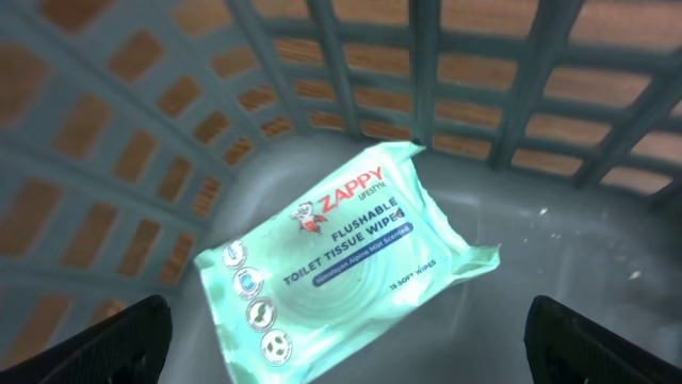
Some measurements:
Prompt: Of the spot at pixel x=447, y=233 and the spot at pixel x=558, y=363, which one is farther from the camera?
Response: The spot at pixel x=447, y=233.

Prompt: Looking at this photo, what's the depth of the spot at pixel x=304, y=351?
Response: 0.151 m.

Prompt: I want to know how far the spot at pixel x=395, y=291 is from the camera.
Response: 0.151 m.

